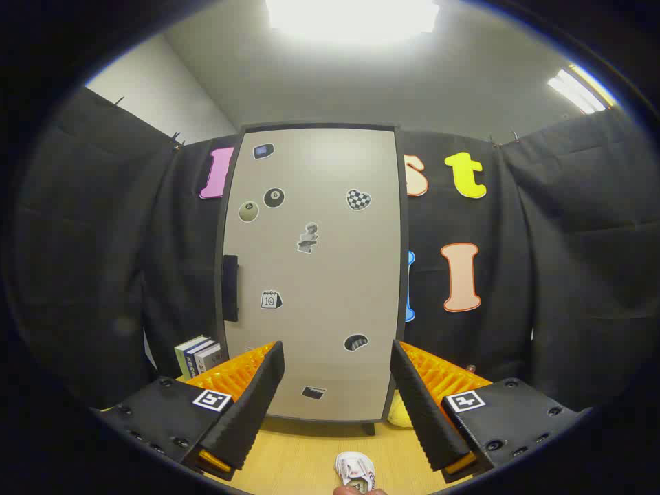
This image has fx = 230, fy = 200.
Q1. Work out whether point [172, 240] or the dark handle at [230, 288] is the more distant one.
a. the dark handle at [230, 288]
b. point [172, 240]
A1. b

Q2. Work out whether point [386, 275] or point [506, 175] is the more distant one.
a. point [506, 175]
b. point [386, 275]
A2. a

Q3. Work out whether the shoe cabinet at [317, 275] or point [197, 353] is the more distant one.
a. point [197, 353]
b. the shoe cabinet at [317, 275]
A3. a

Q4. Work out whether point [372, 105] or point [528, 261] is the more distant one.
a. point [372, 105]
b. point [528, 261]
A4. a

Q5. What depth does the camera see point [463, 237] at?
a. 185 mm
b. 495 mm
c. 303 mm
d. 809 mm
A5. d

